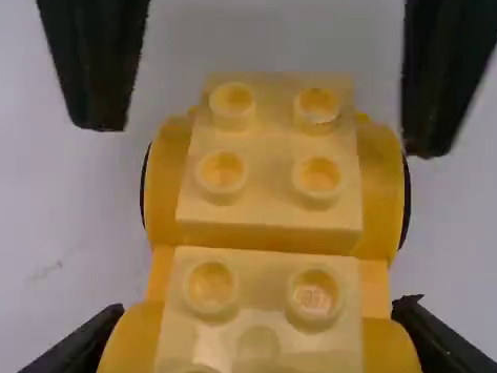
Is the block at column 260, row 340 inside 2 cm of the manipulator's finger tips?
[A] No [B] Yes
[A] No
